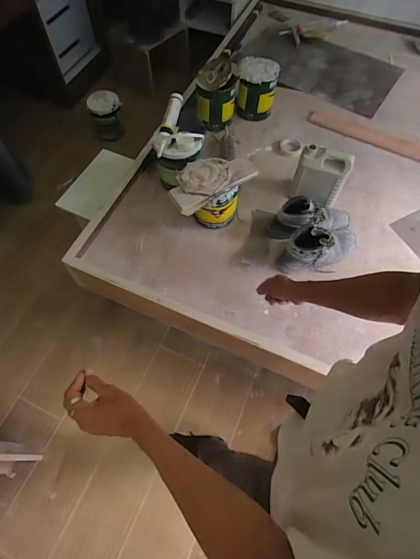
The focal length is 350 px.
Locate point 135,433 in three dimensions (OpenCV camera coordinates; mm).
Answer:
(-107, 217, 511)

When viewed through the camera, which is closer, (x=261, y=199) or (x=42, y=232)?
(x=261, y=199)

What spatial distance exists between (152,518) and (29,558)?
1.308 ft

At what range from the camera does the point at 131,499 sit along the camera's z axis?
123.2 cm

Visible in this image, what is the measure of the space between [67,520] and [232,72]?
181.2cm

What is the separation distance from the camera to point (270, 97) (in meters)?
1.610

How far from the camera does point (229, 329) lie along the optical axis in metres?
1.110

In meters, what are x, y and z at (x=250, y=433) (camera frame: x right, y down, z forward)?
(0.147, 0.560, 1.336)

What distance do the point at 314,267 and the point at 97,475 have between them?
1.040 m

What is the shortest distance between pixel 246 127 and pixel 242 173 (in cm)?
59.8

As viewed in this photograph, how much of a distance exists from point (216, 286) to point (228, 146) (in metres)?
0.723

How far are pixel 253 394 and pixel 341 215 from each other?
772 millimetres

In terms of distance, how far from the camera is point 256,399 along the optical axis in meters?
1.411

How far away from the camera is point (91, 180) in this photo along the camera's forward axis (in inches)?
54.00

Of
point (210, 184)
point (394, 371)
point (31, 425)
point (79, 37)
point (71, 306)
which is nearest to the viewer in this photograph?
point (394, 371)

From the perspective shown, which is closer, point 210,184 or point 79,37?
point 210,184

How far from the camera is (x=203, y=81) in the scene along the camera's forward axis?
4.735 feet

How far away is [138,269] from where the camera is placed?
122.4 cm

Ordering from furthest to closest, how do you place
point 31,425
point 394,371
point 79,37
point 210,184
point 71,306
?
1. point 79,37
2. point 71,306
3. point 31,425
4. point 210,184
5. point 394,371

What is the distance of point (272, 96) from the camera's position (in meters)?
1.608

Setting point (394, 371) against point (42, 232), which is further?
point (42, 232)

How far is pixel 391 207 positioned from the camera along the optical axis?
1453 millimetres

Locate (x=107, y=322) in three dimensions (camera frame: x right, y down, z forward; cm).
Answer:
(-43.5, 17.7, 149.4)
